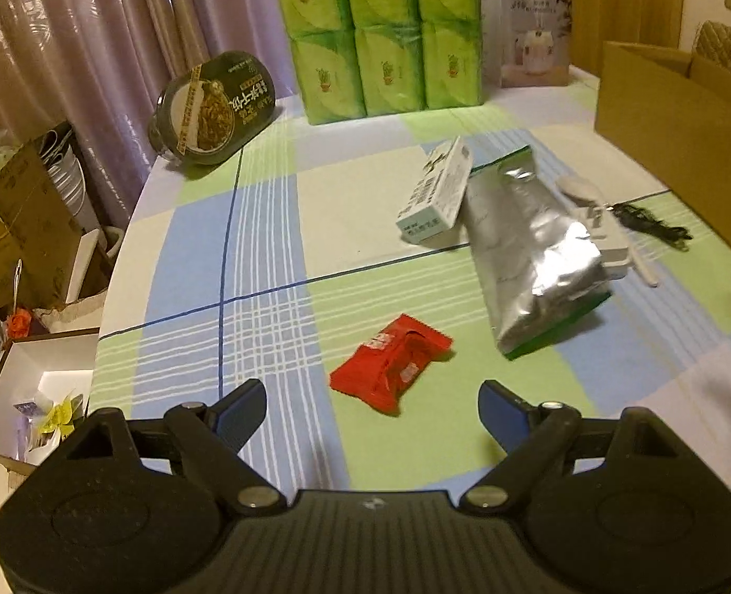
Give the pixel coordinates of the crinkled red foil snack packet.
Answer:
(392, 368)

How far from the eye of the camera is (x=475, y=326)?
0.253 metres

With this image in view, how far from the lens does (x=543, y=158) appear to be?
0.382 m

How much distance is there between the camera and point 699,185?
0.908ft

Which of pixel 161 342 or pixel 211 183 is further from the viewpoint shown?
pixel 211 183

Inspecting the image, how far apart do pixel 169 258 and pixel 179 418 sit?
30.0 centimetres

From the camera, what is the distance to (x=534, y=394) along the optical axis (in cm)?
21.2

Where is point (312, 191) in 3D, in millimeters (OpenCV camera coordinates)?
(-54, -106, 384)

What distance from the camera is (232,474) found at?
0.220 feet

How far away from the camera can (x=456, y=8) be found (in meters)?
0.379

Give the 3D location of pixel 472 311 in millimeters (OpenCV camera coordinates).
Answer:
(73, 10, 261)

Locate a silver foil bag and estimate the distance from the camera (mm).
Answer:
[533, 256], 224 mm

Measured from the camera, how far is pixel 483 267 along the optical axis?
10.33 inches

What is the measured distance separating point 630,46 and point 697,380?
1.322ft

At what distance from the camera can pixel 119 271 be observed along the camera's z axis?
34.2 centimetres

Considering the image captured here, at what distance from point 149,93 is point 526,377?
4.825ft

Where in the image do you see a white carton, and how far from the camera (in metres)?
(436, 193), 0.295 metres

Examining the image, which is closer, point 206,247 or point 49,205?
point 206,247

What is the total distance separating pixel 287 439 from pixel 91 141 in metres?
1.509

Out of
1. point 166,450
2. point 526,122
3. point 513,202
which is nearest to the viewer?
point 166,450

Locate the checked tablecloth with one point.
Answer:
(277, 250)
